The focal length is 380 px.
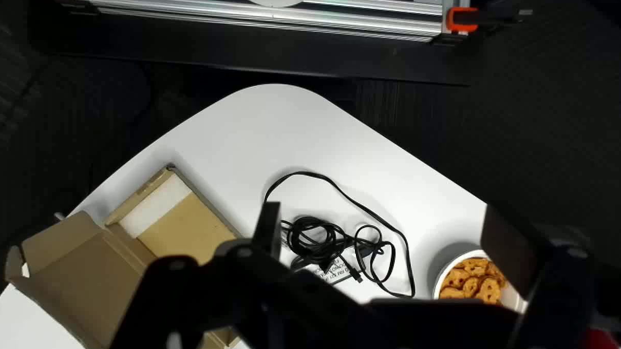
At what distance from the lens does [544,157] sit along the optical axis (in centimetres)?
148.3

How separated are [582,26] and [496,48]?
36.1 cm

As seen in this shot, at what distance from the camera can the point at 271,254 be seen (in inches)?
4.94

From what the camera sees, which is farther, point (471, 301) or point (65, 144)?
point (65, 144)

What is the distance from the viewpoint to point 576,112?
1486 mm

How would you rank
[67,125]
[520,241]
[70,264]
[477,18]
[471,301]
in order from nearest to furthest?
[471,301] < [520,241] < [70,264] < [477,18] < [67,125]

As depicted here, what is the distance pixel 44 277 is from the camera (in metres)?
0.439

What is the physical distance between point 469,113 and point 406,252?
998 millimetres

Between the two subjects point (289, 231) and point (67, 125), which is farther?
point (67, 125)

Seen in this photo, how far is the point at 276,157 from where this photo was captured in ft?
1.961

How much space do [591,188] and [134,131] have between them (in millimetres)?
1758

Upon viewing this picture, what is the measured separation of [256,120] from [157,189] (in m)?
0.184

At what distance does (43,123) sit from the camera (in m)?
1.276

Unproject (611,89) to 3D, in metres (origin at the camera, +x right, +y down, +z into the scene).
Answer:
(1.191, -0.339, 1.497)

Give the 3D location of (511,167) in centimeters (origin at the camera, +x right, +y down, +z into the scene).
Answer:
(78.4, -2.7, 147.1)

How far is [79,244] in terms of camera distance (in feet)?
1.666

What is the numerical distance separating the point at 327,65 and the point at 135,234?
0.402m

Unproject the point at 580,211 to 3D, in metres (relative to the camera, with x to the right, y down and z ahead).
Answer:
(1.078, 0.147, 1.514)

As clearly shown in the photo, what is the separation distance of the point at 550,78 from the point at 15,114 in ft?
6.365

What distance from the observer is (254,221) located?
23.57 inches

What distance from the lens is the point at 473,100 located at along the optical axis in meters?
1.440

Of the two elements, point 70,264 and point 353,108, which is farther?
point 353,108

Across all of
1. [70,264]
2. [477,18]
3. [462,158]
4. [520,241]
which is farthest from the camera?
[462,158]
